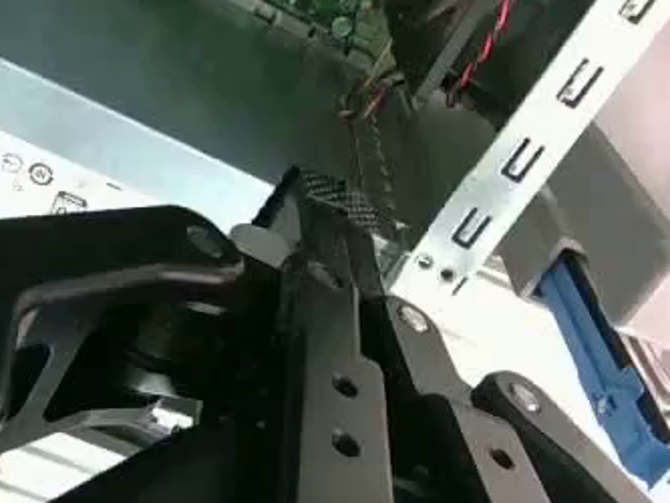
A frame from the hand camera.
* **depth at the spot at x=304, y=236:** 14cm
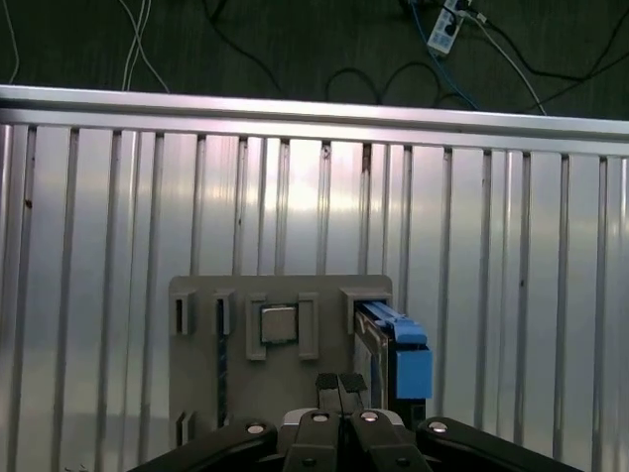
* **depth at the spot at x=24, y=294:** 36cm
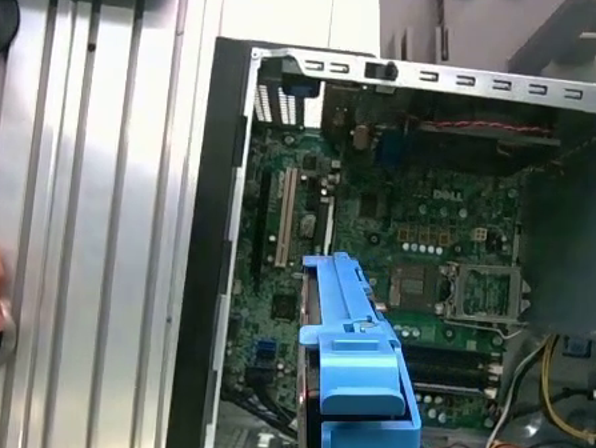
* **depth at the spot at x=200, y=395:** 30cm
